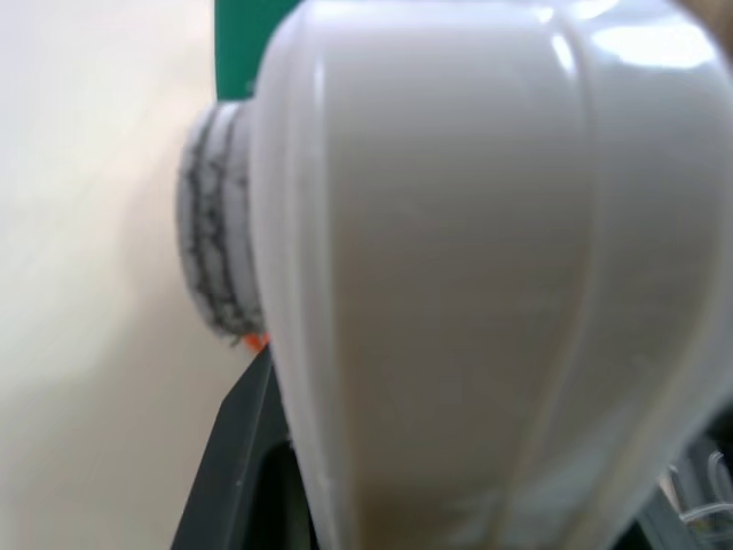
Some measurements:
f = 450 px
How far from the camera would you say point (549, 352) is?
Options: 10 cm | 6 cm
Answer: 6 cm
Straight-line distance, point (549, 352) to point (310, 151)?
Options: 2 cm | 1 cm | 9 cm | 4 cm
Answer: 4 cm
depth from camera for point (302, 53)
Options: 3 cm | 6 cm | 1 cm
Answer: 6 cm
distance point (676, 292) and point (302, 53)
Options: 6 cm | 12 cm
Answer: 6 cm
